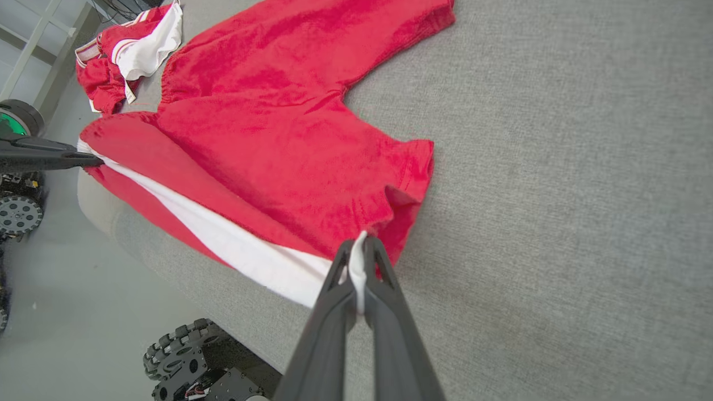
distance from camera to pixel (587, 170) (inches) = 6.2
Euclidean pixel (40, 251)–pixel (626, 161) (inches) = 85.6
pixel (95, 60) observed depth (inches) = 16.9
